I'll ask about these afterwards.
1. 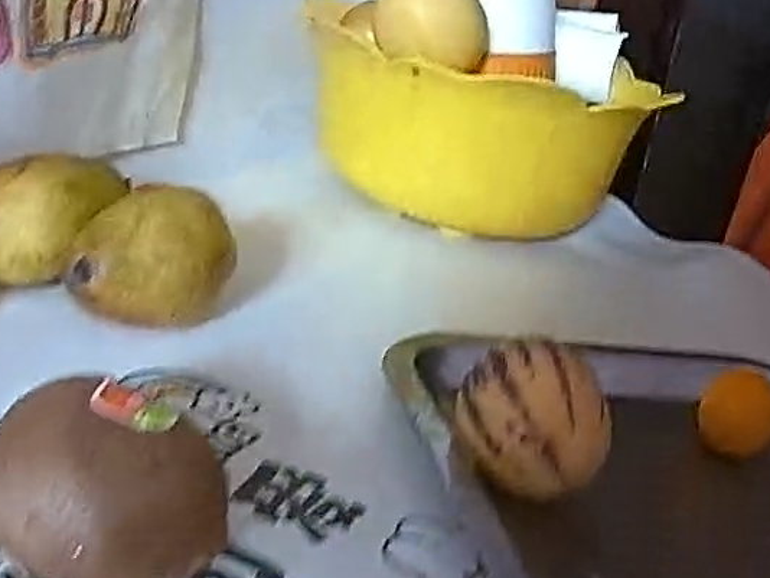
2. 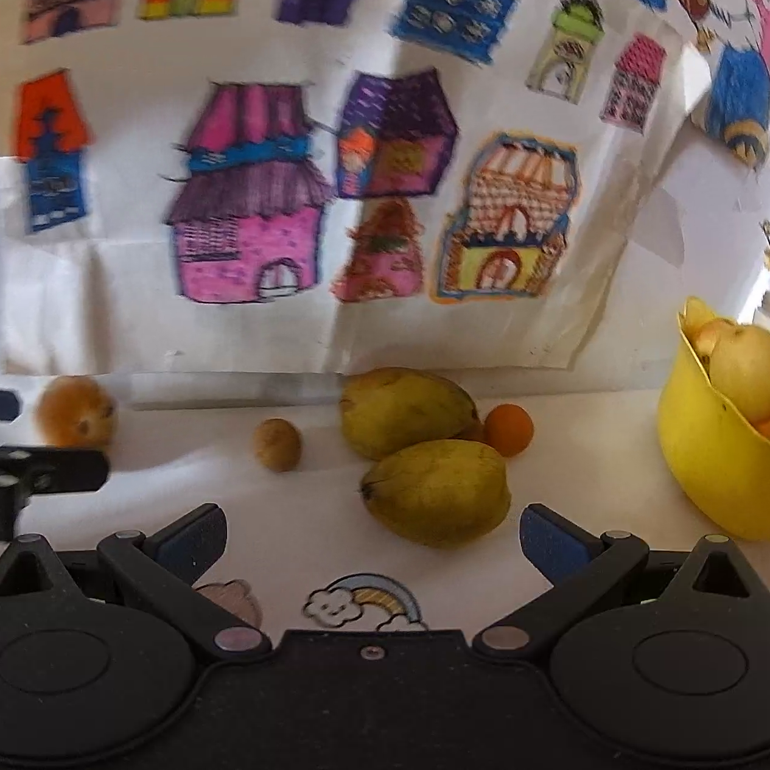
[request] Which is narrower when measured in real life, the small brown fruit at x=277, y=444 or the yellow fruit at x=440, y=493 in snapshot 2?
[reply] The small brown fruit.
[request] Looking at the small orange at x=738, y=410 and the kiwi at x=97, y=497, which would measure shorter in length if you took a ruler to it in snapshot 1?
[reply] The small orange.
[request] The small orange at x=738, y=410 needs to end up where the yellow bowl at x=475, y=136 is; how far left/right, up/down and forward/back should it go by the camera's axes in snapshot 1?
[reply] 8.1 centimetres to the left / 13.5 centimetres up / 12.2 centimetres forward.
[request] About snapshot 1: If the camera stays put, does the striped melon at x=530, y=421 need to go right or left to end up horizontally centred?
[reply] Left.
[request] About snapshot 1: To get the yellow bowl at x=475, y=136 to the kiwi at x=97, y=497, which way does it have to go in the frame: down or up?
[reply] Down.
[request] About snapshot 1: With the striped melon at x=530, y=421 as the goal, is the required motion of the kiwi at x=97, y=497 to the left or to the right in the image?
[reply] Right.
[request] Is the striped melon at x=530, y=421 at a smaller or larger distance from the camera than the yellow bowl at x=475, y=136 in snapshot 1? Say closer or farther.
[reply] Closer.
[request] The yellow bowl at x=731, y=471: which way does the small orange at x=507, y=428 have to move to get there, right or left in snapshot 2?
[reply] Right.
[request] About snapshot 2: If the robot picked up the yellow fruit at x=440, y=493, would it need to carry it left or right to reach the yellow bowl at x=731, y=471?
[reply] Right.
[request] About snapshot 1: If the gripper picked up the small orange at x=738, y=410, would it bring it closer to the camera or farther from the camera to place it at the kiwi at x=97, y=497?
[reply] Closer.
